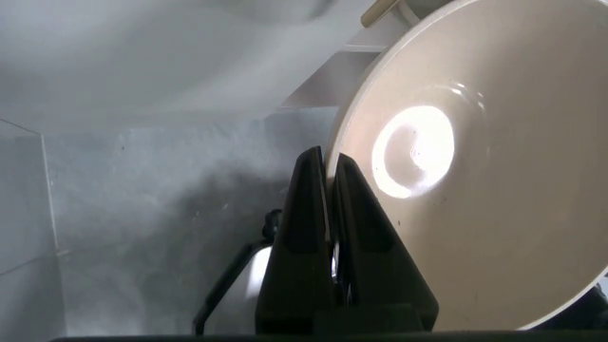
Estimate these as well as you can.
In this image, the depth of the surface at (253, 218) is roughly 77 centimetres.
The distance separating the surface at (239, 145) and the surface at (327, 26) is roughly 53 centimetres.
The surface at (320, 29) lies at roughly 27 centimetres from the camera.
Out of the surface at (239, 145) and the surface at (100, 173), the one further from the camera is the surface at (239, 145).
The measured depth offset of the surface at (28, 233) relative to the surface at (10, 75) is 30 centimetres.
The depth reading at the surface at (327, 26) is 26 centimetres.
